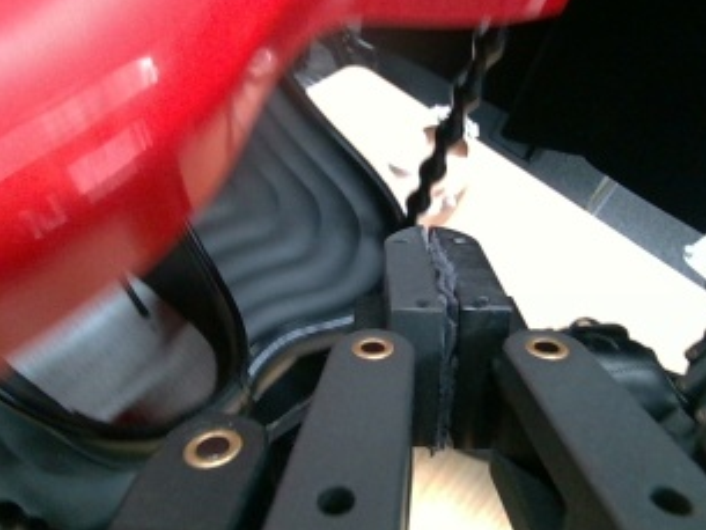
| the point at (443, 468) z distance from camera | 36.7 centimeters |
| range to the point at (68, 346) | 37.4 centimeters |
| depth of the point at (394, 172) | 53.5 centimeters |
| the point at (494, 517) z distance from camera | 35.2 centimeters |
